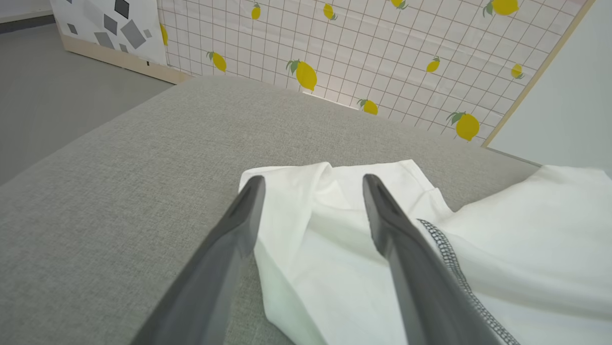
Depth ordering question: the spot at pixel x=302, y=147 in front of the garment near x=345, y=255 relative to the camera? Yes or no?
No.
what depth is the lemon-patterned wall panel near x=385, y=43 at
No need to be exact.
75 cm.
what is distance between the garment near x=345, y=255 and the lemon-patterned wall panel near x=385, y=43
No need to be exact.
77 cm.
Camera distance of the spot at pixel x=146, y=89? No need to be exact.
99 cm.
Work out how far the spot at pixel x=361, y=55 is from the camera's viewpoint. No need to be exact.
79 cm.
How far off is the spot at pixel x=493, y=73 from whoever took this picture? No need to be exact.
73 cm.
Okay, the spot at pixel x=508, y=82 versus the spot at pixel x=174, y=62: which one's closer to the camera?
The spot at pixel x=508, y=82.
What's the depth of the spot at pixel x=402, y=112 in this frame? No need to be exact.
87 cm.
